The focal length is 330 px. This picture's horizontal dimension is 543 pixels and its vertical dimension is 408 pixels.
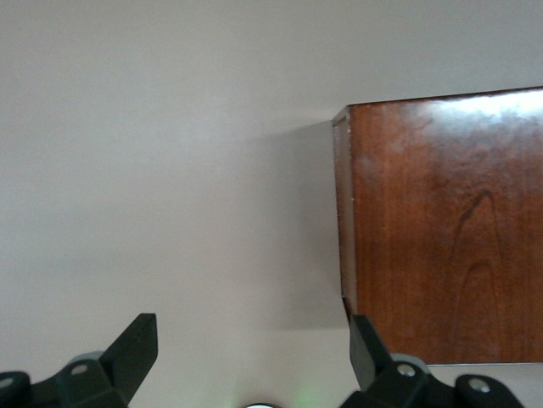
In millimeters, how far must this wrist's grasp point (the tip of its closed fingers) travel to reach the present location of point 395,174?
299

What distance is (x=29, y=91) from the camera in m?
0.635

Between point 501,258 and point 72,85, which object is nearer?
point 501,258

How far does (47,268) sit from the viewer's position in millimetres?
698

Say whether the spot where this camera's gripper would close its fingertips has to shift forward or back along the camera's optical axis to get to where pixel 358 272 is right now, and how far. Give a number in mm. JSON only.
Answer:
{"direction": "forward", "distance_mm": 257}

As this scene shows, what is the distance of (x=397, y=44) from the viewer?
1.854 ft

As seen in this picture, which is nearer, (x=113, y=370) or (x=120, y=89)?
(x=113, y=370)

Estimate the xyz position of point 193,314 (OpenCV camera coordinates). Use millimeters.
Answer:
(-170, 223, 687)

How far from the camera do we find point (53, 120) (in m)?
0.641

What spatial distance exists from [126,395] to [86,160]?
2.208 ft

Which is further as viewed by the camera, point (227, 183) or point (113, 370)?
point (227, 183)

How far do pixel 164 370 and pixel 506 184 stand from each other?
28.49 inches

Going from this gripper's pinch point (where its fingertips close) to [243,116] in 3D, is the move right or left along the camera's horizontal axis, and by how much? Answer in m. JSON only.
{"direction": "left", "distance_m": 0.046}

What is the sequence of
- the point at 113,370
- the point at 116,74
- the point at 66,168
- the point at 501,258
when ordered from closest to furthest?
the point at 113,370 → the point at 501,258 → the point at 116,74 → the point at 66,168

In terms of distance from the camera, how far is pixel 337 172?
58.2cm

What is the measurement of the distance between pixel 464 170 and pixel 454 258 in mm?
110

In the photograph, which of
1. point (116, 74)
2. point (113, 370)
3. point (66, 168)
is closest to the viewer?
point (113, 370)

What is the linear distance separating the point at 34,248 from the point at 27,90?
12.64 inches

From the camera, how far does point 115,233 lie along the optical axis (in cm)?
67.1

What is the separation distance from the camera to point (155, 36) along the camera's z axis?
598 mm

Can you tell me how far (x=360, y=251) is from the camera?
1.366 feet

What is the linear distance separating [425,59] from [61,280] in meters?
0.839

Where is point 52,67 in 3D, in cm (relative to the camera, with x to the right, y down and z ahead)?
(-42.5, -26.8, 62.3)

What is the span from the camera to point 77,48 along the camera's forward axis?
2.013 ft

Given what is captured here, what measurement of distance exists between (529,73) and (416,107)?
338 mm

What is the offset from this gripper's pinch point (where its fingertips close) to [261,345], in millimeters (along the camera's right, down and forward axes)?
(-16, 226, 522)

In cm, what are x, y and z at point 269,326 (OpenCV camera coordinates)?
(-1.0, 24.5, 67.8)
